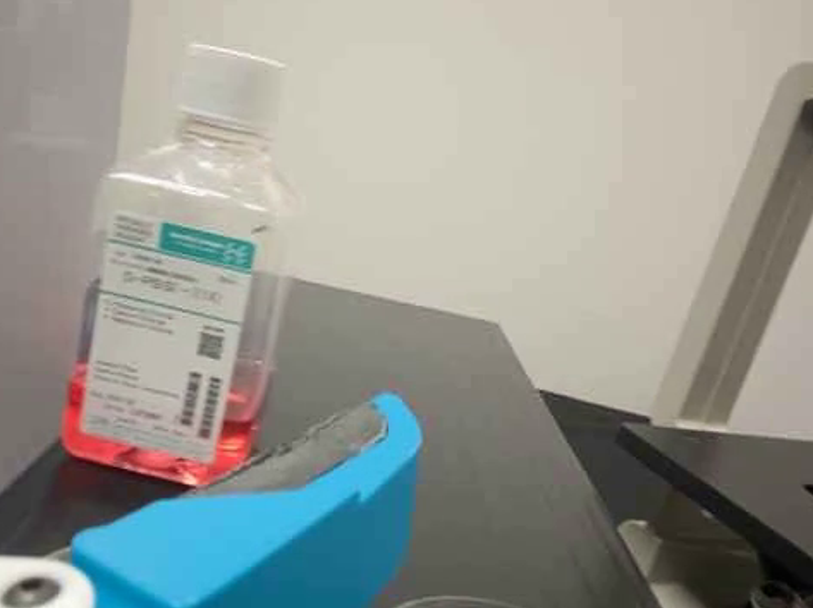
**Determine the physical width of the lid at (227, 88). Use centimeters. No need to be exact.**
4 centimeters

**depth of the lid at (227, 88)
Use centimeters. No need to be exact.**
27 centimeters

